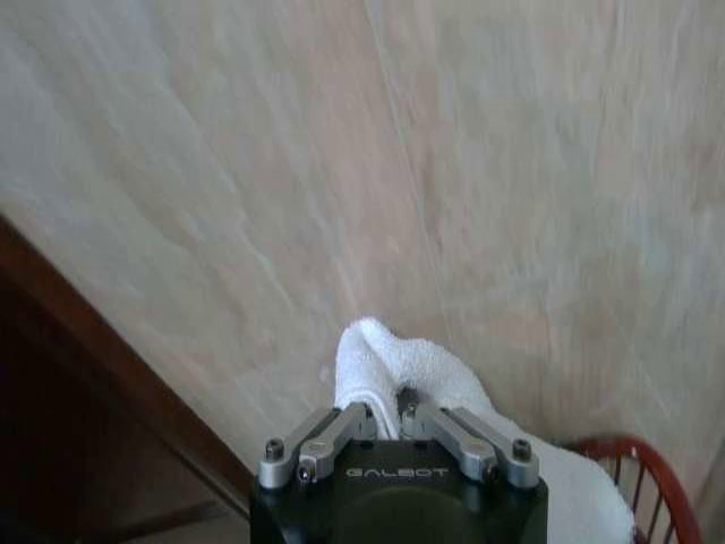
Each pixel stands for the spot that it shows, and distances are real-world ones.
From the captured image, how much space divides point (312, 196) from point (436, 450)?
0.13 metres

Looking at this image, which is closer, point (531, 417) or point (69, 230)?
point (69, 230)

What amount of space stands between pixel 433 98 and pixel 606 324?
205mm

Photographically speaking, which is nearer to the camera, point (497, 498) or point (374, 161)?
point (497, 498)

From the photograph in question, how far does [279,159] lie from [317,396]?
17.6cm

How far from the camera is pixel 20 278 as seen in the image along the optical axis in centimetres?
23.7

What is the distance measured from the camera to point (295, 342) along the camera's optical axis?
0.965 feet

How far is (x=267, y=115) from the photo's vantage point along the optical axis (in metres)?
0.20

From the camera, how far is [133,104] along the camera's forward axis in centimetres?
19.5

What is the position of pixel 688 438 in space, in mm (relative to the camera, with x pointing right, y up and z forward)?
(327, -123, 373)

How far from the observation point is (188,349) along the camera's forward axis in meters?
0.30

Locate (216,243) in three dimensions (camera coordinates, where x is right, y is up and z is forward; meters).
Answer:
(-0.098, 0.017, 0.242)

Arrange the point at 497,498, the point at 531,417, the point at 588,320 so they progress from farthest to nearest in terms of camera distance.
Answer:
the point at 531,417, the point at 588,320, the point at 497,498

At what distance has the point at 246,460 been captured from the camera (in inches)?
15.52

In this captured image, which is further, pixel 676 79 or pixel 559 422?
pixel 559 422

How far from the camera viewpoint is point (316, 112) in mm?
198

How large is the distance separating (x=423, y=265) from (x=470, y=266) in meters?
0.03

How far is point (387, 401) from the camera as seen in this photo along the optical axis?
0.18 m

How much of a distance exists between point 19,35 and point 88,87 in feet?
0.10

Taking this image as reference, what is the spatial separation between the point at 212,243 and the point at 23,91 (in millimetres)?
107

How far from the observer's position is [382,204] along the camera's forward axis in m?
0.23

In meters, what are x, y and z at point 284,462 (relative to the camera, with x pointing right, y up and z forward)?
(-0.028, -0.048, 0.126)

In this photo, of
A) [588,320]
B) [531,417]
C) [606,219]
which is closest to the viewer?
[606,219]
